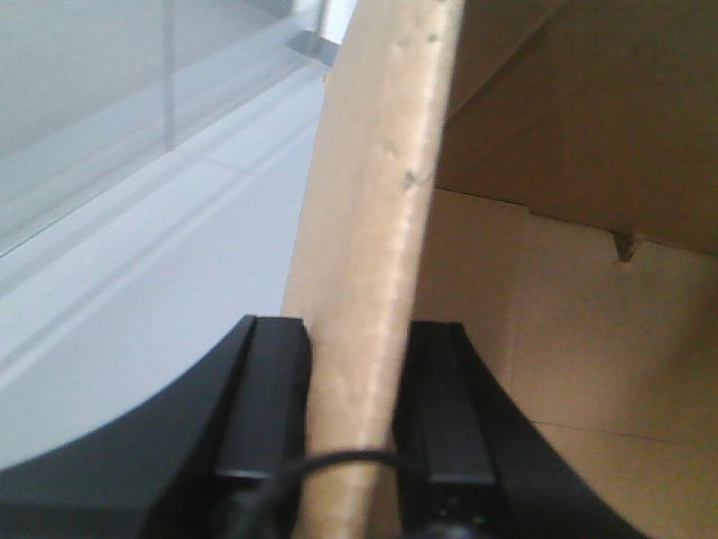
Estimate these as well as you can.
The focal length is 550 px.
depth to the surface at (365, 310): 3.3 inches
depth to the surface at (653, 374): 13.4 inches
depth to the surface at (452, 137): 11.1 inches
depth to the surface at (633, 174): 11.8 inches
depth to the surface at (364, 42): 5.6 inches
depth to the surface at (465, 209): 13.8 inches
